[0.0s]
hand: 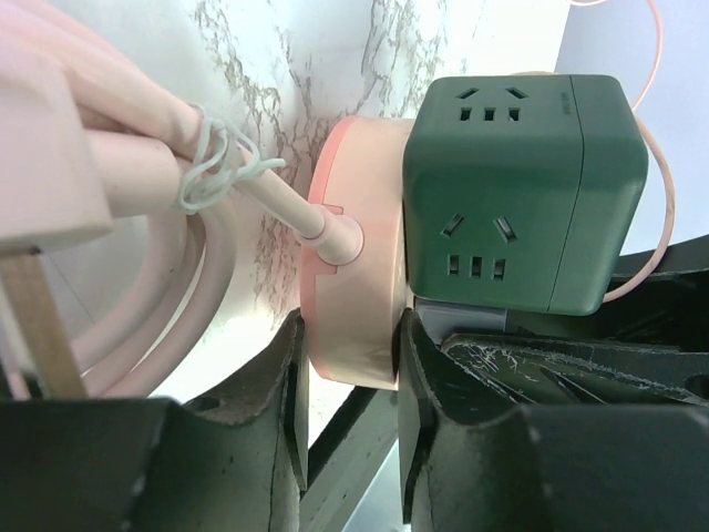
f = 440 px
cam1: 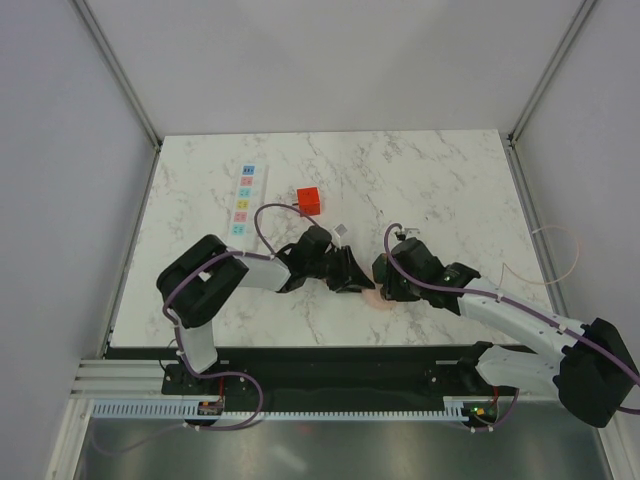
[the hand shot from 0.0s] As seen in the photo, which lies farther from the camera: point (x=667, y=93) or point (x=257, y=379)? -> point (x=667, y=93)
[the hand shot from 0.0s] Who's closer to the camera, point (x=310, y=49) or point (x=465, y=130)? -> point (x=465, y=130)
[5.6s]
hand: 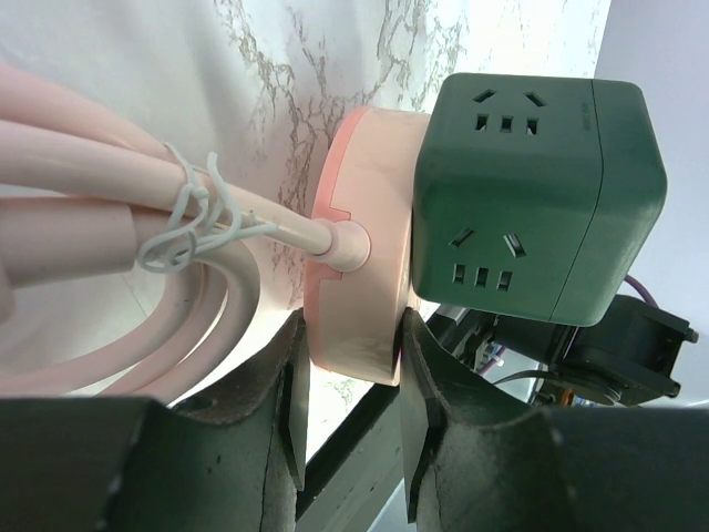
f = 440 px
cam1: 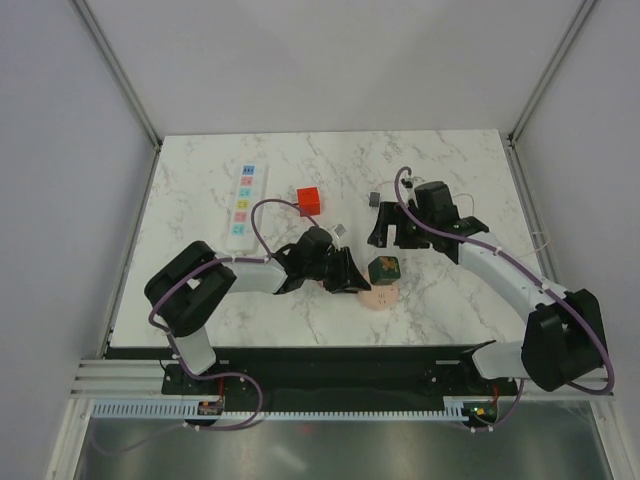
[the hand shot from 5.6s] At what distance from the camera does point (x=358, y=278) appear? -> ~0.122 m
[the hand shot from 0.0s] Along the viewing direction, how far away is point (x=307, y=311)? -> ~0.130 m
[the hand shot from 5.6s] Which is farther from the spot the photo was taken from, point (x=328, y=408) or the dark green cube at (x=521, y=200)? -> point (x=328, y=408)
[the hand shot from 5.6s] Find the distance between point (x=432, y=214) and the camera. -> ~0.113 m
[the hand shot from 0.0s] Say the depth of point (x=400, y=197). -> ~0.122 m
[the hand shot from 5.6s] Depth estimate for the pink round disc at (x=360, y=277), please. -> ~0.121 m
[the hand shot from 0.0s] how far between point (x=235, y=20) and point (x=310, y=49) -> ~0.033 m
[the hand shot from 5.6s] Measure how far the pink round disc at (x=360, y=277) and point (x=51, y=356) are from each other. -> ~0.084 m
